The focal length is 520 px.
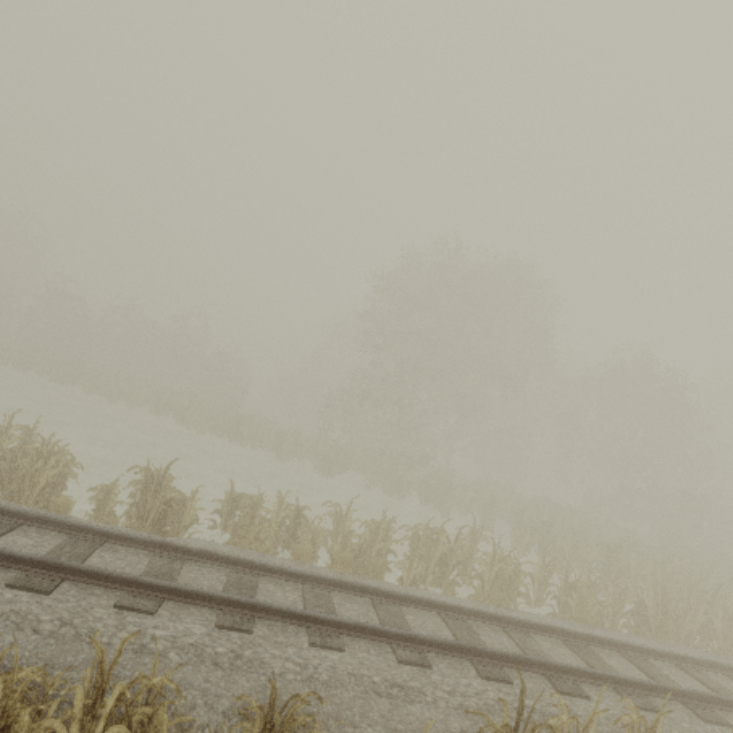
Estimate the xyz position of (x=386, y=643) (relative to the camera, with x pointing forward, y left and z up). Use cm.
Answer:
(719, -29, -391)

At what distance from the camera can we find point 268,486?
20854 millimetres

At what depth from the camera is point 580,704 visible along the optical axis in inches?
277

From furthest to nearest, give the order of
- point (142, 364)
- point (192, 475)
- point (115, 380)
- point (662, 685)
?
point (142, 364) > point (115, 380) > point (192, 475) > point (662, 685)

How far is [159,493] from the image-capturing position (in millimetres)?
10577

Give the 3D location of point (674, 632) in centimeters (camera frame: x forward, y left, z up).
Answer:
(1266, -773, -669)

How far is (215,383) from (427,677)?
34232mm

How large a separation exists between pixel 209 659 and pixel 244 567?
252 cm

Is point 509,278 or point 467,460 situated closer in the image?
point 509,278

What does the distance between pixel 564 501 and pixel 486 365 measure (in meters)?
22.3

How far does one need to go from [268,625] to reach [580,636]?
6.01m

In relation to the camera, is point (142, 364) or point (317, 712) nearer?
point (317, 712)

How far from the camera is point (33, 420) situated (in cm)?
2226

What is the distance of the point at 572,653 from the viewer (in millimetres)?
8876

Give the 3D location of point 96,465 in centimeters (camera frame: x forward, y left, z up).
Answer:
(1726, 892, -332)

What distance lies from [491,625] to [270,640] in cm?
452

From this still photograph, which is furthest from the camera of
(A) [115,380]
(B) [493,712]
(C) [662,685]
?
(A) [115,380]

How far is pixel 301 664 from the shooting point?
6256 millimetres

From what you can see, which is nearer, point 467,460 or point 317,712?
point 317,712

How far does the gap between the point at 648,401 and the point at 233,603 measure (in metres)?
29.5

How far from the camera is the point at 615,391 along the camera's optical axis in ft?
102
